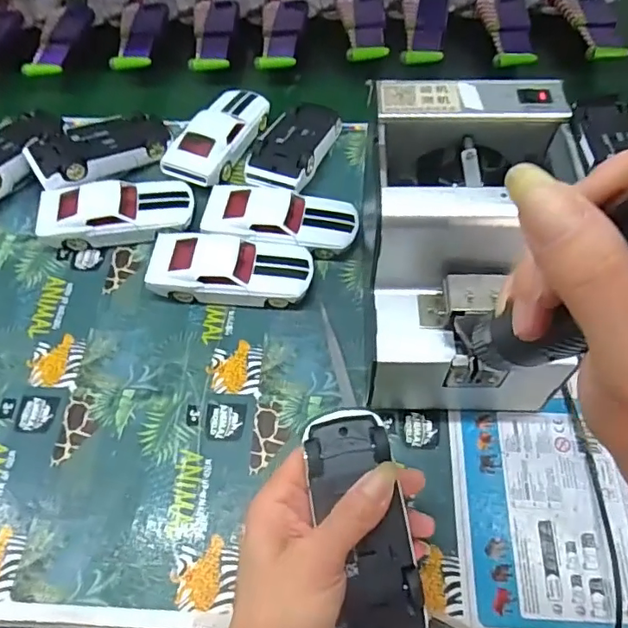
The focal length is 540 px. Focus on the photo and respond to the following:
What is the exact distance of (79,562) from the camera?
1.126 feet

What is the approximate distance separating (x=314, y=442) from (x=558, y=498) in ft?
0.579

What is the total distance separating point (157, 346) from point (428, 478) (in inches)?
8.99

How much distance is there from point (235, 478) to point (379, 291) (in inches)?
6.40

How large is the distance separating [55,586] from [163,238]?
261mm

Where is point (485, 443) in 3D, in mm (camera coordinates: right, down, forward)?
(122, 92, 375)

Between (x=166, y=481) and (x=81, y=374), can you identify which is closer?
(x=166, y=481)

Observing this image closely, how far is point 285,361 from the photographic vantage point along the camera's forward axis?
1.360ft

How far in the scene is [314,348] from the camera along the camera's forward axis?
0.419 metres

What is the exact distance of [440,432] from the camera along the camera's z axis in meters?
0.380

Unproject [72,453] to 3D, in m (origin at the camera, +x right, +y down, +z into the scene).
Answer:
(-0.173, 0.100, 0.384)

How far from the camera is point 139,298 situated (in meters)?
0.449

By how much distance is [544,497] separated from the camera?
35.4 centimetres

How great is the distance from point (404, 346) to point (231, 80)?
1.536 feet

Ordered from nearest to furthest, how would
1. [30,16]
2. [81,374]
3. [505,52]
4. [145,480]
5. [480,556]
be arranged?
[480,556]
[145,480]
[81,374]
[505,52]
[30,16]

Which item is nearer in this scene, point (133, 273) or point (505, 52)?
point (133, 273)

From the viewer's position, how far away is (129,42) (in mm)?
596

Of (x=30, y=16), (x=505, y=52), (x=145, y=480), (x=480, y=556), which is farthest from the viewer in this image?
(x=30, y=16)

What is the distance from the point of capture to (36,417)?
15.66 inches

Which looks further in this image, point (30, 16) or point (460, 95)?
point (30, 16)

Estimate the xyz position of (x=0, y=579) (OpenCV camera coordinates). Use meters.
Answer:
(-0.200, 0.170, 0.340)

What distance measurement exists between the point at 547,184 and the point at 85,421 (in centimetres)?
35.9

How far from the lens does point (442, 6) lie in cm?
61.7
